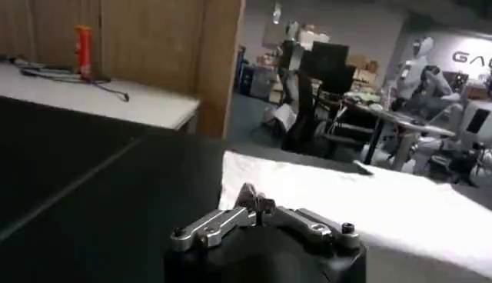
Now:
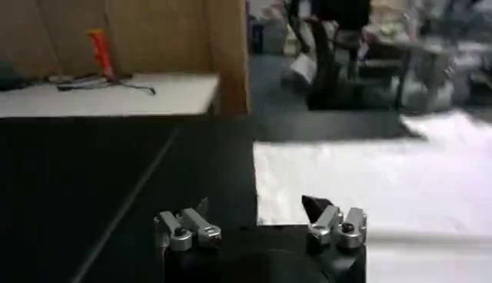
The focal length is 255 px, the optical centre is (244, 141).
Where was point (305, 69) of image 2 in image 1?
[286, 118]
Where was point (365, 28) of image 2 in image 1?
[346, 93]
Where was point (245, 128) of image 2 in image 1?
[214, 152]
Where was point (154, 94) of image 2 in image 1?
[127, 100]
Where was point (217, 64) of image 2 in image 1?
[201, 90]
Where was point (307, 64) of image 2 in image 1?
[289, 114]
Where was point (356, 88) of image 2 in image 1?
[330, 144]
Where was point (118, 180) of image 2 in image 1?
[46, 176]
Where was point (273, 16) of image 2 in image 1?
[265, 65]
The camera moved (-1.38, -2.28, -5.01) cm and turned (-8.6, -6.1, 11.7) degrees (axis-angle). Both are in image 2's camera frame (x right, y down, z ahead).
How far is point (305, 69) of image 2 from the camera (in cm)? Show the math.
Match in image 1: (286, 118)
Lens distortion: small
Without the rotation = (286, 118) rotated by (8.6, 6.1, -11.7) degrees = (306, 66)
Parallax in y = 66 − 69 = -3 px, too small to triangulate
Depth ≈ 352.1 cm
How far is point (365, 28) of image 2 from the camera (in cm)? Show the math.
Match in image 1: (346, 93)
Lens distortion: small
Without the rotation = (346, 93) rotated by (8.6, 6.1, -11.7) degrees = (367, 24)
Parallax in y = 24 − 28 = -4 px, too small to triangulate
Depth ≈ 235.7 cm
